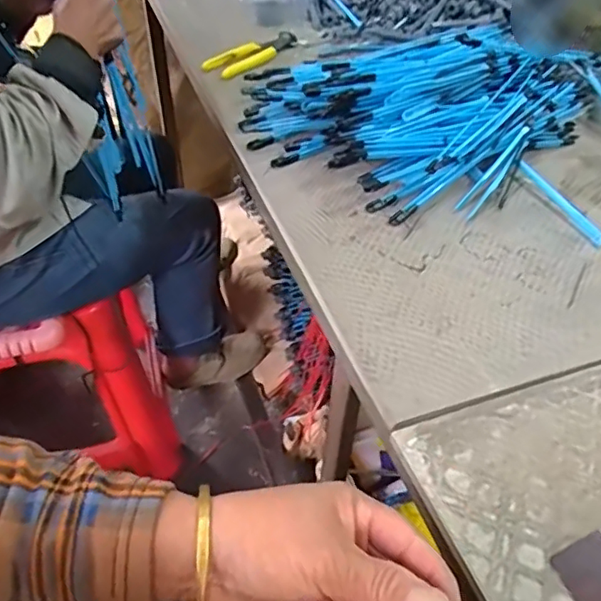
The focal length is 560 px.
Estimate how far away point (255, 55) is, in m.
0.790
